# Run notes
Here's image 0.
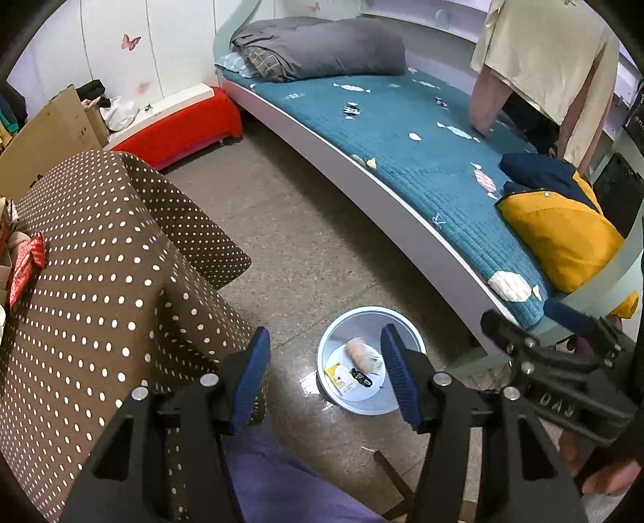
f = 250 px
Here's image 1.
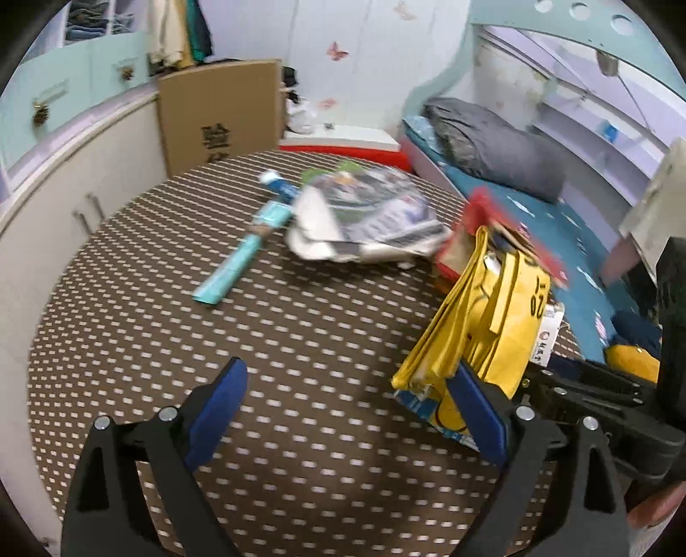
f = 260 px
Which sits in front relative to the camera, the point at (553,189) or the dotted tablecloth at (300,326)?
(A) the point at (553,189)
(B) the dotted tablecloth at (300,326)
(B) the dotted tablecloth at (300,326)
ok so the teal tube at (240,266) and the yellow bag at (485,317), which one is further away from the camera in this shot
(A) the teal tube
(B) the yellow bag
(A) the teal tube
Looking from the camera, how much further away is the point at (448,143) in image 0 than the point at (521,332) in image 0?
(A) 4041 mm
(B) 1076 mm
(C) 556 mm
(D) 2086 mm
(C) 556 mm
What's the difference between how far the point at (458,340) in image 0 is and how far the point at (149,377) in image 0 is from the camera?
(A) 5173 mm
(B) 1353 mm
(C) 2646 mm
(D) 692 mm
(D) 692 mm
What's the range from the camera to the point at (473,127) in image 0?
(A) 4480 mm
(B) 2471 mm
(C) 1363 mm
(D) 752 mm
(D) 752 mm
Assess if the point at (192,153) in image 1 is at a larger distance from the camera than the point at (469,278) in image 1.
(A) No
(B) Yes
(B) Yes
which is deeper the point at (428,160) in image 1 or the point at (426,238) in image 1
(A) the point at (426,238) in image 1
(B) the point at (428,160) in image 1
(B) the point at (428,160) in image 1
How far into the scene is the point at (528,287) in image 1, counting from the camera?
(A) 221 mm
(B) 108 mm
(B) 108 mm
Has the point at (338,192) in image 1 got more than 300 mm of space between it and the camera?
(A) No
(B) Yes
(A) No
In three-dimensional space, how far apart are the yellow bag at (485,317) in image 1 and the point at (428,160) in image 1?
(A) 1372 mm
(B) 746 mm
(A) 1372 mm
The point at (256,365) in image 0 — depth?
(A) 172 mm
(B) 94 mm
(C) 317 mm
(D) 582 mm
(B) 94 mm
